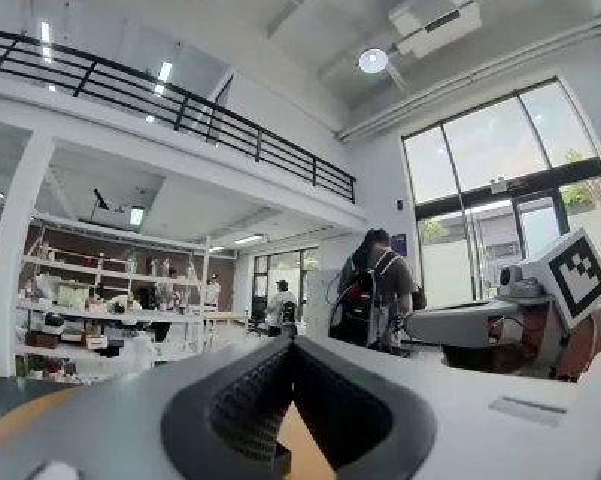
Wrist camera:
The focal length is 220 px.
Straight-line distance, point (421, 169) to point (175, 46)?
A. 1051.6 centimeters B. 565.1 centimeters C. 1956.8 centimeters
B

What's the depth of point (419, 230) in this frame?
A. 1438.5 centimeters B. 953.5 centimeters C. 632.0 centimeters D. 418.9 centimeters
D

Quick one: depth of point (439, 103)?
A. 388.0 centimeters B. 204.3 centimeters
A

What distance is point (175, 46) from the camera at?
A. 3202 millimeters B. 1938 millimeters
A

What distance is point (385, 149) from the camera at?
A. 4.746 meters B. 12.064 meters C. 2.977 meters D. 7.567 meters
A

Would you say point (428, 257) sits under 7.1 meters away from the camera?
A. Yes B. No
A

